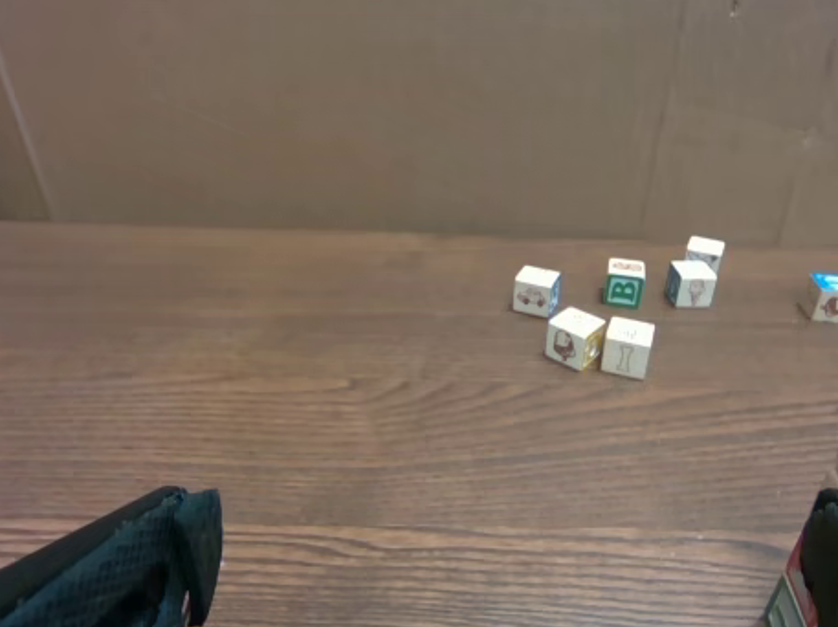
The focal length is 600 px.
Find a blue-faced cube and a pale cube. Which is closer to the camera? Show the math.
Blue-faced cube: pixel (624, 270), depth ~ 48.9 cm
Pale cube: pixel (628, 334), depth ~ 40.5 cm
Depths: 40.5 < 48.9
Closer to the camera: pale cube
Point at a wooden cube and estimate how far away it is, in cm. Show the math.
Position in the image: (576, 327)
Edge pixels: (570, 367), (577, 310)
Apparent size = sqrt((577 - 570)**2 + (367 - 310)**2) = 57 px
True size ~ 4.0 cm
Distance from the camera = focal length * true size / apparent size = 600 * 4.0 / 57 = 42.1 cm
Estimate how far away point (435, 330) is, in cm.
45.8
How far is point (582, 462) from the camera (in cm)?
34.0
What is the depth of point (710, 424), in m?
0.373
